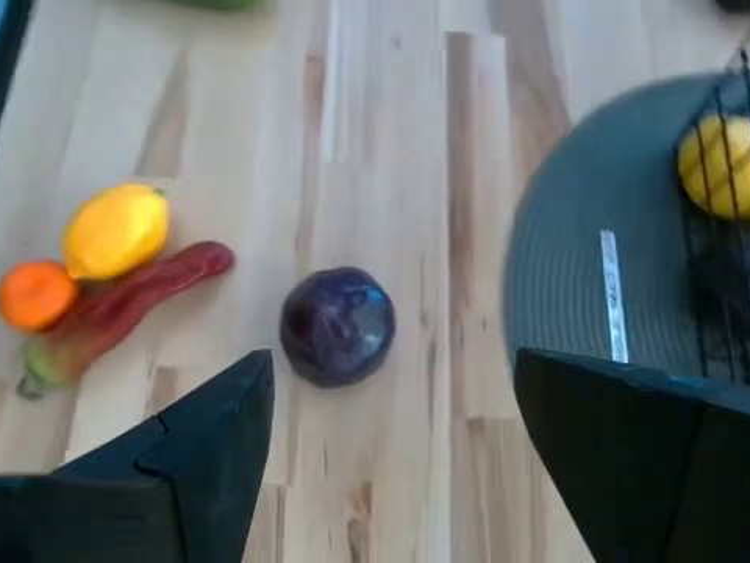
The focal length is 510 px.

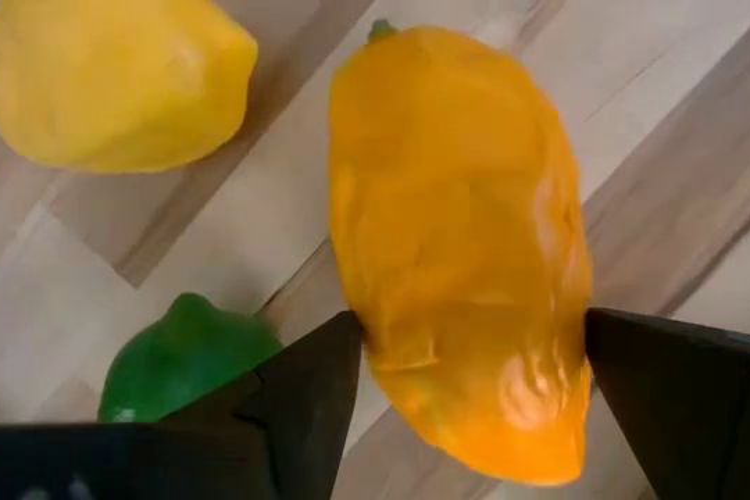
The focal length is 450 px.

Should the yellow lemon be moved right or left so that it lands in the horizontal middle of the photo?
right

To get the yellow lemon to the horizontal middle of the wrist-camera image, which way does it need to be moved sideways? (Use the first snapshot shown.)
right

